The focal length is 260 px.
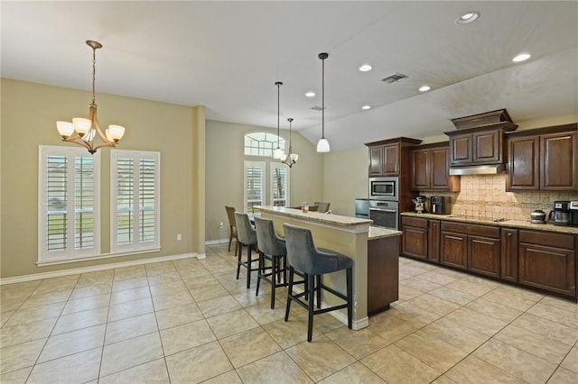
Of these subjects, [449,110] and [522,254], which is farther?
[449,110]

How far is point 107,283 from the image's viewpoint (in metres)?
4.00

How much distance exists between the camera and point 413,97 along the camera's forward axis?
473 cm

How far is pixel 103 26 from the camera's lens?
2.70m

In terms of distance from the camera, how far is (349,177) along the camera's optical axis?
7480 mm

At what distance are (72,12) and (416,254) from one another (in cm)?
603

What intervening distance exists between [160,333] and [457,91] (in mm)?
5240

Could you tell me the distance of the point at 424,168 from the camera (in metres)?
5.41

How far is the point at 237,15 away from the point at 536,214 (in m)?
4.85

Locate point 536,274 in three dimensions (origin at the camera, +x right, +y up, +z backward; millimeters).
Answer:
(3403, -1134, -3619)

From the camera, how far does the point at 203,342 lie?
251 centimetres

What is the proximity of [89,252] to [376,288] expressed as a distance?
4.67 metres

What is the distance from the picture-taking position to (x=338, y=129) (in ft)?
22.4

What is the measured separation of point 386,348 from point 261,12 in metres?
3.31

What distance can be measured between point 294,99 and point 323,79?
3.44 feet

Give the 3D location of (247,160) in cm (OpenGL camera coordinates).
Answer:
(-111, 83, -698)

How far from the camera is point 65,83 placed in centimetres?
419

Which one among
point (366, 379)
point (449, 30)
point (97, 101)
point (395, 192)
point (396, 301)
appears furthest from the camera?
point (395, 192)

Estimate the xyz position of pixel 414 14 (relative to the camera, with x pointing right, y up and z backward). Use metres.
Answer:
(1.18, 1.67, -2.48)

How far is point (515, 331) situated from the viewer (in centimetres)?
269

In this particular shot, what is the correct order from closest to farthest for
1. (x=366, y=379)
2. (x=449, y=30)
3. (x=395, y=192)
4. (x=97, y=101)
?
(x=366, y=379), (x=449, y=30), (x=97, y=101), (x=395, y=192)

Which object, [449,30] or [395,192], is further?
[395,192]

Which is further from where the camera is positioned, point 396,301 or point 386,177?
point 386,177
